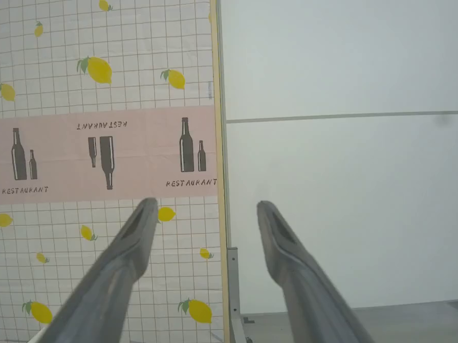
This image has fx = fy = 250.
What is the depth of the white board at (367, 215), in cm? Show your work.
Actual size ≈ 77.6 cm
Endpoints: (363, 117), (371, 305)
Apparent size = √((371 − 363)² + (305 − 117)²) = 188 px
Distance from the camera = focal length × actual size ÷ apparent size = 250 × 77.6 ÷ 188 = 103.2 cm
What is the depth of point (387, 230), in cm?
101.2
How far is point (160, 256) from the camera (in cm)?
87.6
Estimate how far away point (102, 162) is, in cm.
86.7
